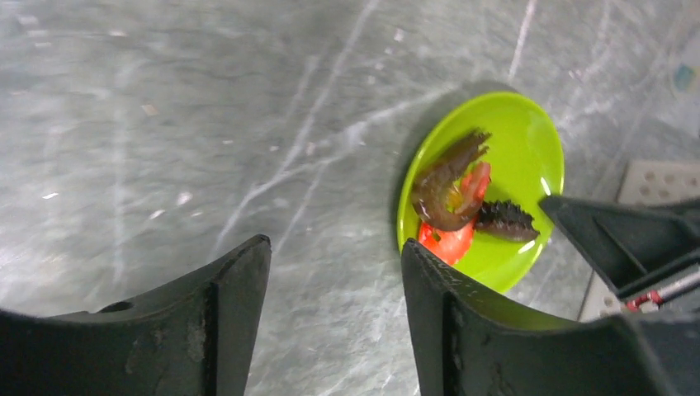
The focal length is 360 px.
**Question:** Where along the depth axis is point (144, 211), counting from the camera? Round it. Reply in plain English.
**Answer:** Measured from the camera, point (144, 211) is 16 centimeters away.

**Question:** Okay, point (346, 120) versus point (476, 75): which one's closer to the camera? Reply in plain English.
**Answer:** Of point (346, 120) and point (476, 75), the shallower in depth is point (346, 120).

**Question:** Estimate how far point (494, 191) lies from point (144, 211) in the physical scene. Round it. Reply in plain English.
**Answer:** As the crow flies, point (144, 211) to point (494, 191) is 22 centimeters.

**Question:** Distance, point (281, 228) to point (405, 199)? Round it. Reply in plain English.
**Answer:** The distance separating point (281, 228) and point (405, 199) is roughly 8 centimeters.

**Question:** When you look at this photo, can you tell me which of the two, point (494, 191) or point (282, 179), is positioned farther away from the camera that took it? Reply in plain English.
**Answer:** Between point (282, 179) and point (494, 191), the one that lies farther from the camera is point (494, 191).

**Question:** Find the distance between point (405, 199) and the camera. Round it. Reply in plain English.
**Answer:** The distance between the lens and point (405, 199) is 22 centimeters.

